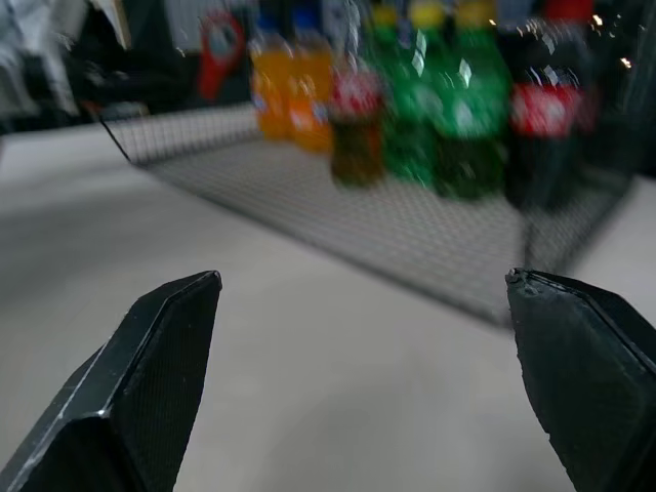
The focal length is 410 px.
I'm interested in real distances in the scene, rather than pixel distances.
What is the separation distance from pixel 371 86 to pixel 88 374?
1.157ft

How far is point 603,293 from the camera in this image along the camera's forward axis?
0.074m

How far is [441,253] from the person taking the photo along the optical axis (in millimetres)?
283

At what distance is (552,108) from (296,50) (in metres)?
0.292

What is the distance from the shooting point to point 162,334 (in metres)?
0.068

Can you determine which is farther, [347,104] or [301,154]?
[301,154]

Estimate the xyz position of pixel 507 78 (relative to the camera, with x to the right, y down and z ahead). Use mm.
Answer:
(143, -130, 311)

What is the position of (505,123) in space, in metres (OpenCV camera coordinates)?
(0.148, -0.099, 0.326)

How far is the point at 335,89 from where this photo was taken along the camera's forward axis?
36.4 centimetres

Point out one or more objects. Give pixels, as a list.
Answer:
- glass bottle (355,128)

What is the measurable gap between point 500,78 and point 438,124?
0.186ft

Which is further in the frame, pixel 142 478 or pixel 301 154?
pixel 301 154

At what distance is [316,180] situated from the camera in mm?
430

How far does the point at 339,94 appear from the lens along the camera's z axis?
36.3 cm

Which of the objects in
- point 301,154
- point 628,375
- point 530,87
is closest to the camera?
point 628,375

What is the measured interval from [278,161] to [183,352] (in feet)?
1.407

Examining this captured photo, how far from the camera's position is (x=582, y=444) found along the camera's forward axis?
0.070 m

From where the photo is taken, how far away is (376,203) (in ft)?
1.227
